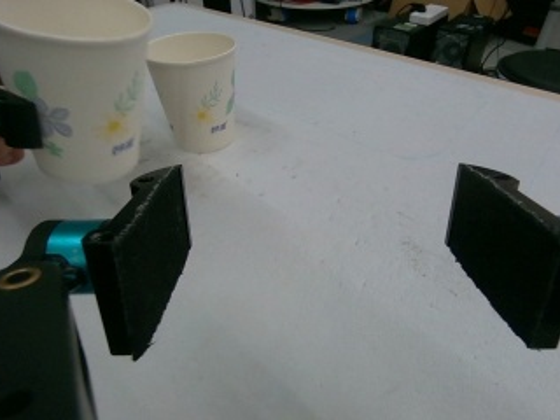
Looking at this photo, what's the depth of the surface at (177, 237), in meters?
0.100 m or so.
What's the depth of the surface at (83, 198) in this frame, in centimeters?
Somewhere near 28.3 cm.
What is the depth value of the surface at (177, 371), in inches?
Somewhere near 7.1 in.
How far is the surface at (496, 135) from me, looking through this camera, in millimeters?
336 mm or so.
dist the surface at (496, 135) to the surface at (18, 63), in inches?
The distance is about 13.8 in.
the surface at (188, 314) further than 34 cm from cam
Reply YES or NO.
NO
